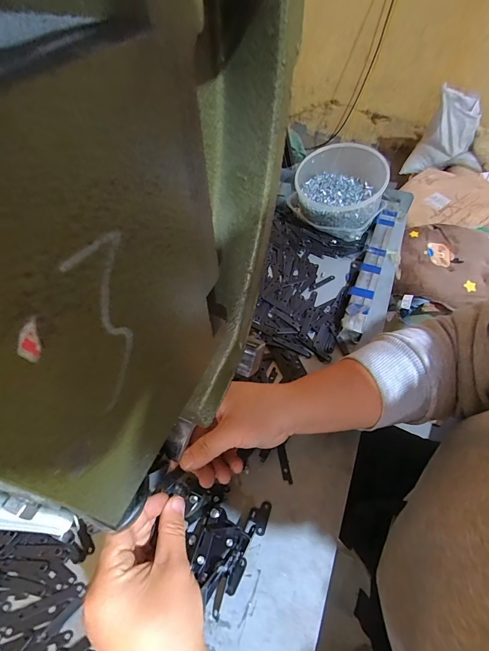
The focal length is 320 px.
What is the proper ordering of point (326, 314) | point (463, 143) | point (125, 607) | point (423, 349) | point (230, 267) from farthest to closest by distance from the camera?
1. point (463, 143)
2. point (326, 314)
3. point (423, 349)
4. point (125, 607)
5. point (230, 267)

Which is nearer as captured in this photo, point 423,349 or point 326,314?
point 423,349

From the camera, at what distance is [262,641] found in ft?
0.862

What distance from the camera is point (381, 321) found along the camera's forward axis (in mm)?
459

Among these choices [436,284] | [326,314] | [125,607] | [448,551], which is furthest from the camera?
[436,284]

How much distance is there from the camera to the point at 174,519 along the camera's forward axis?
10.08 inches

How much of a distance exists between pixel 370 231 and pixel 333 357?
0.290 metres

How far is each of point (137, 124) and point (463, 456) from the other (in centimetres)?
35.7

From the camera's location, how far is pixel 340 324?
438mm

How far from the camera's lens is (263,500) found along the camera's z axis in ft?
1.066

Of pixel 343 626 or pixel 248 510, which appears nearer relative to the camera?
pixel 248 510

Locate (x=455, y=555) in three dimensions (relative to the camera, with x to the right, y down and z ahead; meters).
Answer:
(0.155, 0.169, 0.238)

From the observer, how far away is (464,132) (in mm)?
1759

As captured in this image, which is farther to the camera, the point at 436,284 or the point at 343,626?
the point at 436,284

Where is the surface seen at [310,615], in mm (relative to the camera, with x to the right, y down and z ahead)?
(55, 242, 270)

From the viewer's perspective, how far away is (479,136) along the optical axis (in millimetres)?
1756

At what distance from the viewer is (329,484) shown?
0.332 metres

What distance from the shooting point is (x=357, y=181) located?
1.942 feet

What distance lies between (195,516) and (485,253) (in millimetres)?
1089

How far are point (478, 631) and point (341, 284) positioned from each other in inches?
15.75

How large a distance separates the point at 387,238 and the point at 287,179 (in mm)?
250

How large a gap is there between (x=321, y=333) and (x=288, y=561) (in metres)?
0.259

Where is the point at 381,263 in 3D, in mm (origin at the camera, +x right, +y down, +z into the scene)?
(212, -96, 503)
